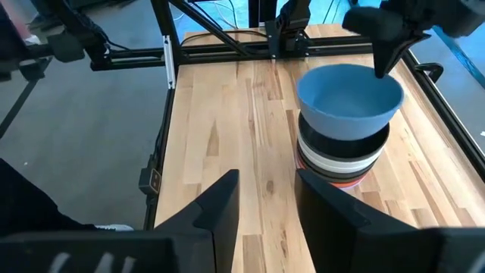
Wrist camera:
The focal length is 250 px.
- What lateral correction lines the TCP up with the light blue bowl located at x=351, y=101 (meters)? A rough figure will do. Reply in plain English.
- I'd say 0.17 metres to the right.
- How far away along the pointing direction is the light blue bowl from the gripper fingertips (meters)? A rough figure will do. Reply in plain English.
- 0.33 metres.
